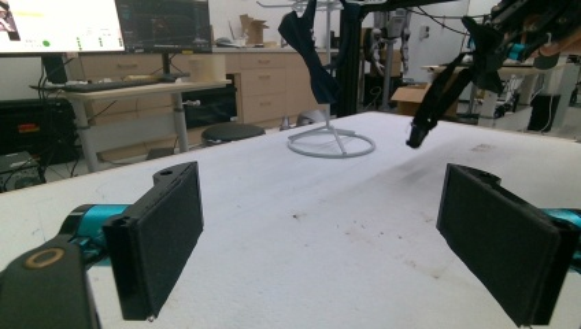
what's the real distance the point at column 477, row 262 to the point at column 211, row 128
[m] Roughly is fine. Reply in plain English.
=> Roughly 1.6 m in a straight line.
Kindly provide the distance between the point at column 295, row 106 and the point at column 451, row 203. [m] Roughly is fine. Reply in plain English.
=> About 3.4 m.
Let me know the depth of the point at column 295, row 106. [m] Roughly is fine. Reply in plain English.
=> Close to 3.4 m.
Need to know how much deeper the point at column 211, row 128 is than the point at column 451, row 203. [m] Roughly is fine. Reply in plain English.
=> 1.5 m.
